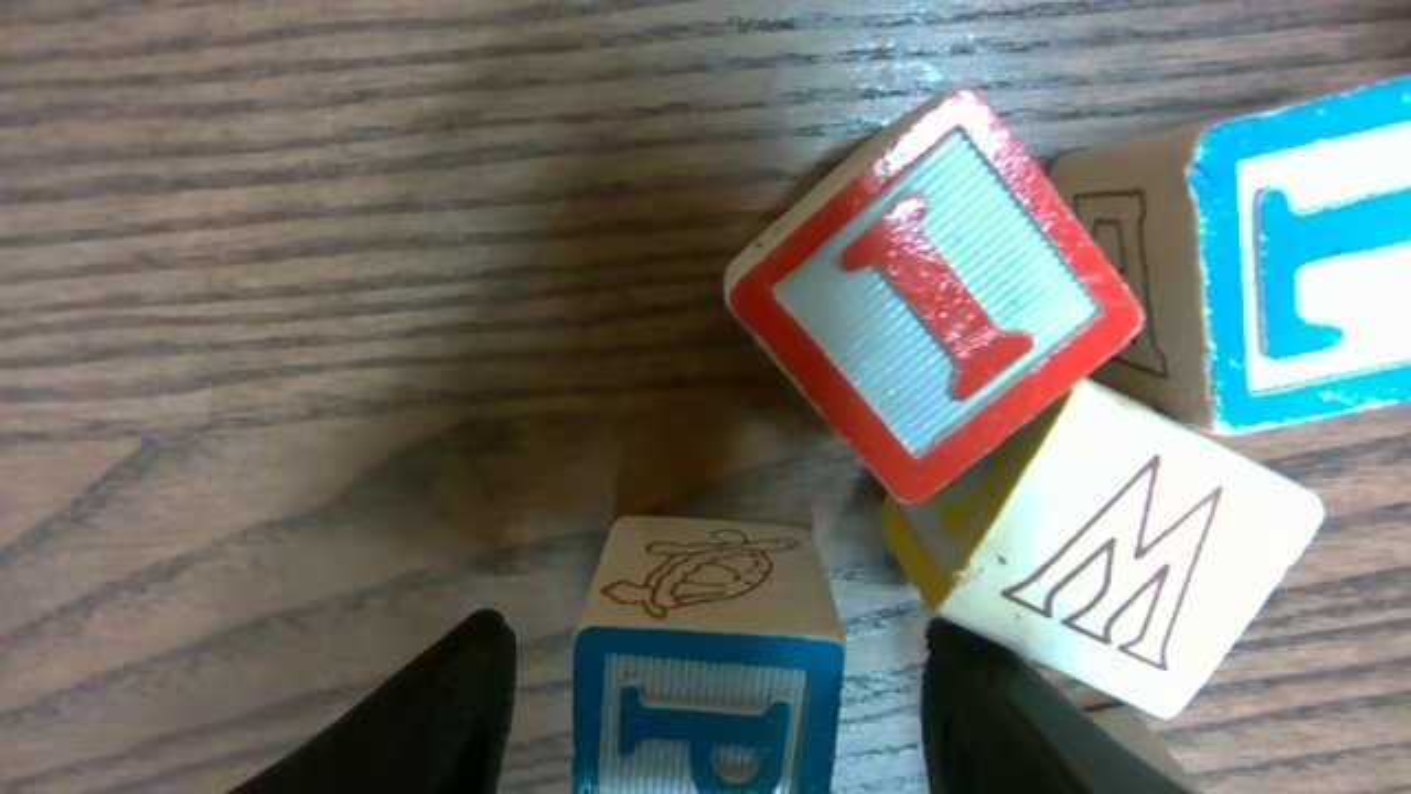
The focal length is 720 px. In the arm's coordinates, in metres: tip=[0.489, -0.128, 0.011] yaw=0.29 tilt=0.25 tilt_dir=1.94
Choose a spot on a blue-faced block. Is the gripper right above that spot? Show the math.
Blue-faced block: pixel (1312, 221)
Where the gripper would land: (700, 652)
Offset right in the picture: about 0.057 m
Offset up in the picture: about 0.055 m
Picture right, in the arm's axes = (cos(yaw), sin(yaw)) = (cos(0.29), sin(0.29)) = (0.958, 0.286)
Picture up, in the arm's axes = (-sin(yaw), cos(yaw)) = (-0.286, 0.958)
Move = offset right * picture right + offset up * picture up = 0.057 * (0.958, 0.286) + 0.055 * (-0.286, 0.958) = (0.039, 0.069) m
Target = tip + move = (0.489, -0.128) + (0.039, 0.069) = (0.528, -0.059) m
Distance to move = sqrt(0.039^2 + 0.069^2) = 0.079 m
Lined up (within 0.02 m)? 0.079 >= 0.02, so no
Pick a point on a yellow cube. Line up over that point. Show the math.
Yellow cube: pixel (944, 541)
Where the gripper would land: (700, 652)
Offset right in the picture: about 0.029 m
Offset up in the picture: about 0.020 m
Picture right, in the arm's axes = (cos(yaw), sin(yaw)) = (cos(0.29), sin(0.29)) = (0.958, 0.286)
Picture up, in the arm's axes = (-sin(yaw), cos(yaw)) = (-0.286, 0.958)
Move = offset right * picture right + offset up * picture up = 0.029 * (0.958, 0.286) + 0.020 * (-0.286, 0.958) = (0.022, 0.027) m
Target = tip + move = (0.489, -0.128) + (0.022, 0.027) = (0.511, -0.101) m
Distance to move = sqrt(0.022^2 + 0.027^2) = 0.035 m
Lined up to begin with (within 0.02 m)? 0.035 >= 0.02, so no
